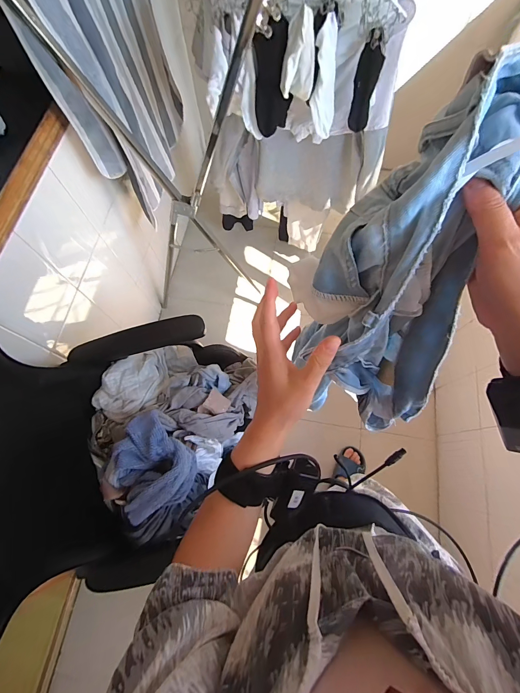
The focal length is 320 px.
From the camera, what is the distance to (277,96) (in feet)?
2.379

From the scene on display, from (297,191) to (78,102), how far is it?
0.707m

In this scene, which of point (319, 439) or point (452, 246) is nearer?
point (452, 246)

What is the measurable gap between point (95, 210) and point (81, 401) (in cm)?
57.8

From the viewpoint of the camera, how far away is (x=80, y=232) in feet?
4.448

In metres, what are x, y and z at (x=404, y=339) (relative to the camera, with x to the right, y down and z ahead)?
(0.159, -0.008, 0.347)

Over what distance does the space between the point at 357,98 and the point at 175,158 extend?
1007 millimetres

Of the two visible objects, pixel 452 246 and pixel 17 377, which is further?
pixel 17 377

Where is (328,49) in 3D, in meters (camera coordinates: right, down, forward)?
(0.141, -0.607, 0.644)

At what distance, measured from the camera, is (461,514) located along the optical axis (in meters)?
1.052

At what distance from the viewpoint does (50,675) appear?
41.07 inches

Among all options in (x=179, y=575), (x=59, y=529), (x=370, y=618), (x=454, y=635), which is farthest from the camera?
(x=59, y=529)

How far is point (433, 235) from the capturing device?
22.0cm

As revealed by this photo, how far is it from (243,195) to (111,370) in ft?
2.896

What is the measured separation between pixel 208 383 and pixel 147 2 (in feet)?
3.618

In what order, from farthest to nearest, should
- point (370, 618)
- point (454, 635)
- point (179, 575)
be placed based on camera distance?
point (179, 575), point (370, 618), point (454, 635)

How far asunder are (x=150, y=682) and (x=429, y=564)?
0.246 m

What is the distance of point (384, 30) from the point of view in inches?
24.42

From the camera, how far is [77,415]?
813 mm

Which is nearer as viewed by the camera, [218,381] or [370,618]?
[370,618]

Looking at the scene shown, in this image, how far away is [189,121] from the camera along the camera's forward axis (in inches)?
57.01

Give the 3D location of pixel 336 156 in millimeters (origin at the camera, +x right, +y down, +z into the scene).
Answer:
(238, -588, 977)

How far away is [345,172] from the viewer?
100.8 centimetres
